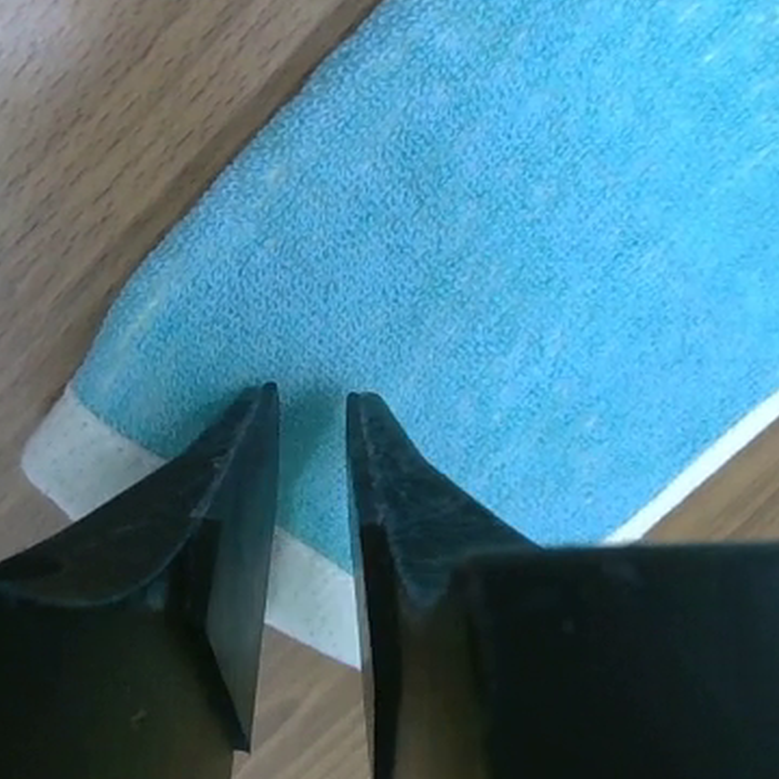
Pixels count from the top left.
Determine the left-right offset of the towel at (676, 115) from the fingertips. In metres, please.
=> Something like 0.067 metres right.
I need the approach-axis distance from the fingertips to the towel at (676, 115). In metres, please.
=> About 0.043 metres.
